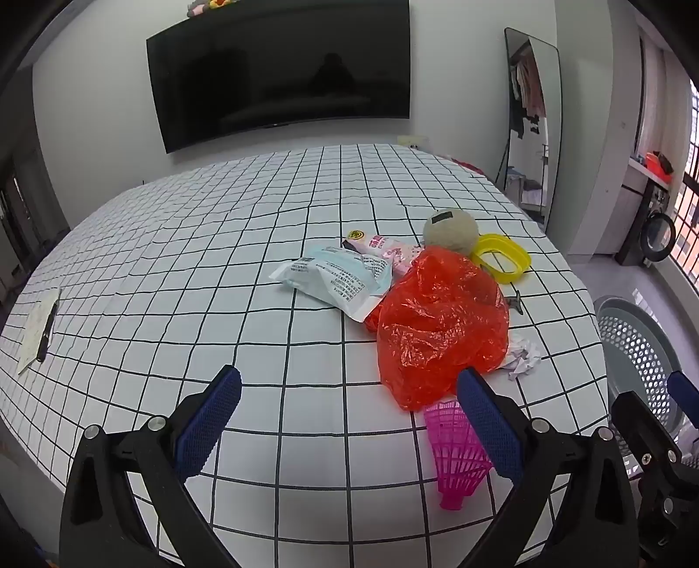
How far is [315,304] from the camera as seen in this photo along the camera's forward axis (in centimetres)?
25.0

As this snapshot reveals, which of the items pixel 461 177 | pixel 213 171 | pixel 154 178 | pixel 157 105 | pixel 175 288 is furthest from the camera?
pixel 154 178

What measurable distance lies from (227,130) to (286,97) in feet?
1.215

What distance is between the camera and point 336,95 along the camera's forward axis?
108.8 centimetres

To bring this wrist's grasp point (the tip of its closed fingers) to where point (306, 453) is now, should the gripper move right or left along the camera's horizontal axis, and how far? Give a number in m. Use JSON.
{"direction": "left", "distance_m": 0.029}

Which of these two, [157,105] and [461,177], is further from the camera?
[157,105]

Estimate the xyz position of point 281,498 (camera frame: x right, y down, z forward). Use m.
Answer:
(-0.044, 0.132, 0.130)

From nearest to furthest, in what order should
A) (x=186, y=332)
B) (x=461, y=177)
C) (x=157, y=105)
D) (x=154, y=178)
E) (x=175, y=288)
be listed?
(x=186, y=332) < (x=175, y=288) < (x=461, y=177) < (x=157, y=105) < (x=154, y=178)

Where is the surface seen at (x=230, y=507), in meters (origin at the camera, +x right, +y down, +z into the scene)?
(-0.080, 0.143, 0.122)

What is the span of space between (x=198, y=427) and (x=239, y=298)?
21.1cm

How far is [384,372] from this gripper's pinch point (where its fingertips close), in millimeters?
40

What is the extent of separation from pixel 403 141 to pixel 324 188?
113.2 cm

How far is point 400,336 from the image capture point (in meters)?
0.146

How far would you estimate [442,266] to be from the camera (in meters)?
0.163

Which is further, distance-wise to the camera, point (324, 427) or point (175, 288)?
point (175, 288)

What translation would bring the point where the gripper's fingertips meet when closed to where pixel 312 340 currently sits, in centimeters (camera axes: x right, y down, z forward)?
(-3.2, 0.6, 9.1)

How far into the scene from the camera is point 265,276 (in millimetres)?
283

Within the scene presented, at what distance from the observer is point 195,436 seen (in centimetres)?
6.1

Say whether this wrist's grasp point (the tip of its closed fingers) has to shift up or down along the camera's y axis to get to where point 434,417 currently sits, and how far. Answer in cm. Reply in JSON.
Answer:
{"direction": "down", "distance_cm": 4.6}

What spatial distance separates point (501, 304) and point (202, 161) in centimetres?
171.6

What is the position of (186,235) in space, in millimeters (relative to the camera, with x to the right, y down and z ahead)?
(-260, -90, 363)

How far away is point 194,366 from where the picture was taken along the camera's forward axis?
0.663 ft

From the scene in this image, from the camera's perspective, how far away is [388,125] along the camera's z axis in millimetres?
1254

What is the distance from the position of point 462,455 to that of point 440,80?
62.70 inches

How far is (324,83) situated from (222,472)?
1474 millimetres

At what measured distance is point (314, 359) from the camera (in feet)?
0.683
